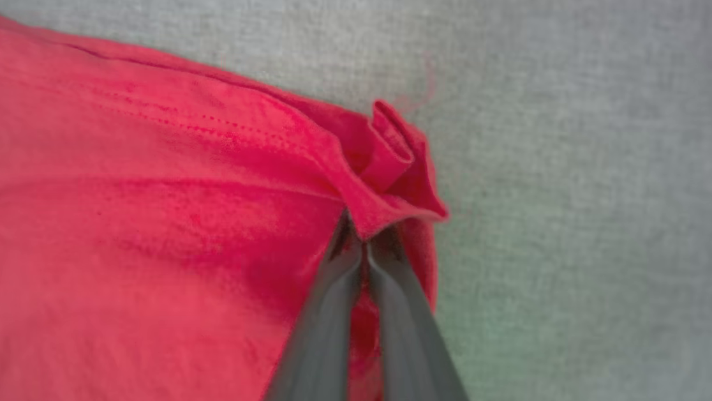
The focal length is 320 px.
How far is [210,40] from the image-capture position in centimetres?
9.6

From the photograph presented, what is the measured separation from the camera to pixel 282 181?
0.344ft

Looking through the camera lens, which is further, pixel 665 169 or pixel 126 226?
pixel 126 226

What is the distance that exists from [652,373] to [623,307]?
0.032 metres

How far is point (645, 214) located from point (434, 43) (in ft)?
0.288

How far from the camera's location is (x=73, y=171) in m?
0.111

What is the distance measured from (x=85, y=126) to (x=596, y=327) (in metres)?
0.190

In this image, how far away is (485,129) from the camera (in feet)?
0.310

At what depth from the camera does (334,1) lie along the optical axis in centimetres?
9.2

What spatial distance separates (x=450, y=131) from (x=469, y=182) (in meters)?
0.017

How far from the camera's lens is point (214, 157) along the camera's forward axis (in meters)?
0.105

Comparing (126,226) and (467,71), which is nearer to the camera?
(467,71)

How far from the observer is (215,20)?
0.312 feet

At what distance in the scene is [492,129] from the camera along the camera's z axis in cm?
9.4

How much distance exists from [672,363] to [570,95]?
0.105 meters

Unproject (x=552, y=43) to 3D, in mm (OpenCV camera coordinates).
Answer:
(59, -47, 90)

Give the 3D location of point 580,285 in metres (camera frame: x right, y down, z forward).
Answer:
(0.075, 0.029, 0.101)

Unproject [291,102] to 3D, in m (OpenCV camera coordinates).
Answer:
(-0.020, -0.031, 0.097)

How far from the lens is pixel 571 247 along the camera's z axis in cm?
9.9

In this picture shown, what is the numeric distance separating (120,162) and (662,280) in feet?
0.625
